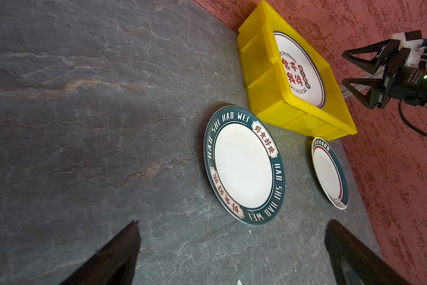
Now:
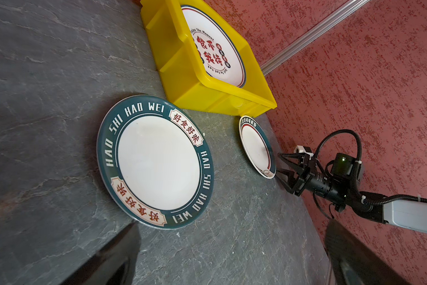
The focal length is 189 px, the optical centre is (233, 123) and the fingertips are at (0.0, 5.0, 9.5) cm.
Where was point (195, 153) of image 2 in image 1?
[269, 164]
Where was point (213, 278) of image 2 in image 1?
out of view
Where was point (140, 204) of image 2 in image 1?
[226, 195]
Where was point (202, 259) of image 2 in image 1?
[268, 264]
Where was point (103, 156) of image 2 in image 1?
[207, 149]
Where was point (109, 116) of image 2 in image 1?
[213, 119]
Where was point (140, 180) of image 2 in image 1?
[227, 175]
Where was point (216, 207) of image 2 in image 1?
[283, 219]
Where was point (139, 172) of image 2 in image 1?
[227, 169]
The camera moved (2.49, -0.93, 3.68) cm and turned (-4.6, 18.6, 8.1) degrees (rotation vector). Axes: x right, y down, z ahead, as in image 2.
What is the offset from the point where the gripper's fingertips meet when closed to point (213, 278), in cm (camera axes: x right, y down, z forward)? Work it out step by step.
In image 1: out of view, so can't triangulate
Estimated depth ~ 26.1 cm
Right of the camera ~ -2.7 cm
Down from the camera ~ 20.1 cm
From the fingertips = (right, down, depth) - fingertips = (-2.7, 20.1, 26.1) - (0.0, 5.0, 9.5) = (-2.7, 15.1, 16.6) cm
Between the fingers? no
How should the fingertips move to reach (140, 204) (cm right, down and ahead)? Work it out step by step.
In image 1: (226, 195)
Lens distortion: small
Corrected for the turn = (226, 195) rotated by (4.6, -18.6, -8.1) degrees = (173, 186)
Disparity in x = 173 - 140 = 33 px
Pixels from centre = 173 - 233 = -60 px
Depth = (focal length * move right - pixels from centre * move ahead) / disparity = (189 * 2.49 - (-60) * 3.68) / 33 = (470.61 - (-220.8)) / 33 = 691.41 / 33 = 21.0 cm
Right of the camera ~ -10.3 cm
Down from the camera ~ 8.5 cm
From the fingertips = (right, down, depth) - fingertips = (-10.3, 8.5, 21.0) - (0.0, 5.0, 9.5) = (-10.3, 3.5, 11.5) cm
Between the fingers? no
